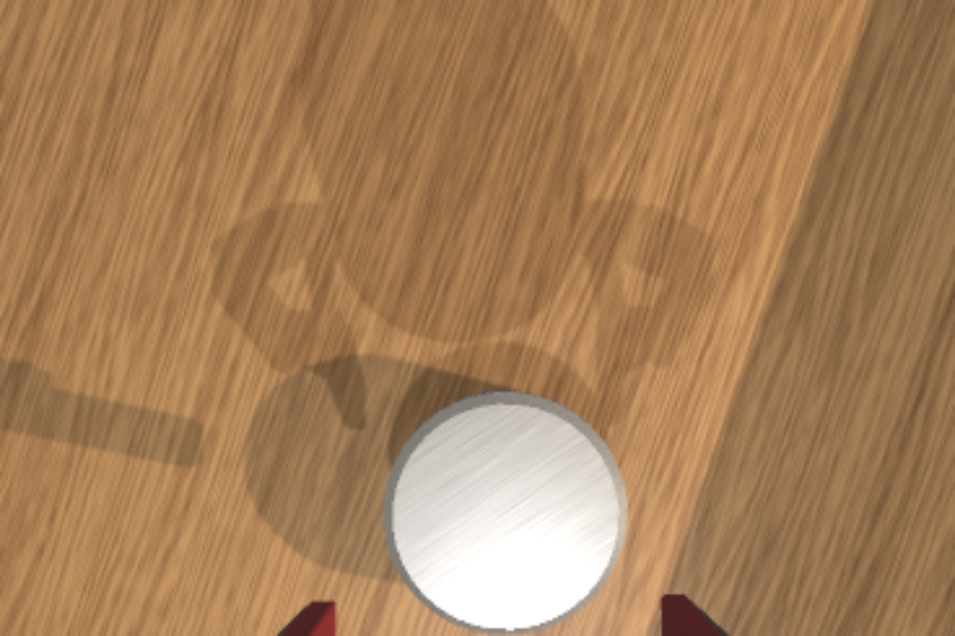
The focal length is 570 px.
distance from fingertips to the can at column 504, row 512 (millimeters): 55
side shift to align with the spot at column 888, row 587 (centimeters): right by 15.9
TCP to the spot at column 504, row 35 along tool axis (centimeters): 8.6
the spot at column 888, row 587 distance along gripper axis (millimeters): 87
